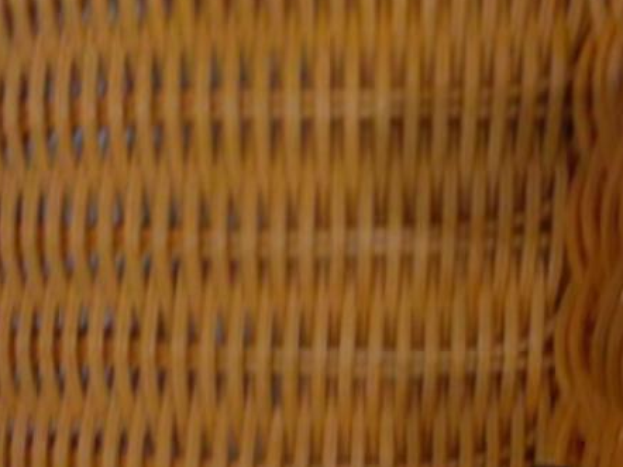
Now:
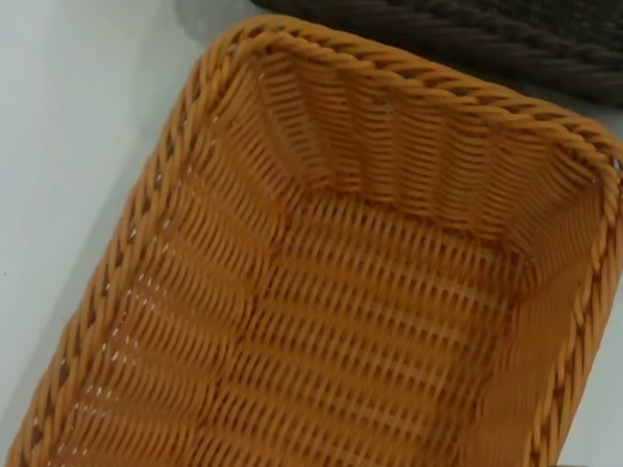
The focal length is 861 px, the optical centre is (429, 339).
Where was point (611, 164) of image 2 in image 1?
out of view
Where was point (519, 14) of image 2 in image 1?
out of view
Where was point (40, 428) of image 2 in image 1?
out of view
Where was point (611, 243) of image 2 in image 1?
out of view
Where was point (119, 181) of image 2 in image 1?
out of view
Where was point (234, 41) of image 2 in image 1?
out of view
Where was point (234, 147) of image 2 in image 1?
out of view
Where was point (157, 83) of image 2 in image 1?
out of view
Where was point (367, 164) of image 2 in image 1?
out of view
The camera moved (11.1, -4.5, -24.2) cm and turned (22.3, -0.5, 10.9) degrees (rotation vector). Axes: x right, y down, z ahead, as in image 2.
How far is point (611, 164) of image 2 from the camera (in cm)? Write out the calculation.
In image 1: out of view, so can't triangulate
Depth by eye ~ 34.6 cm
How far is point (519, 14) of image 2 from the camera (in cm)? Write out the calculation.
In image 1: out of view, so can't triangulate
Depth by eye ~ 47.3 cm
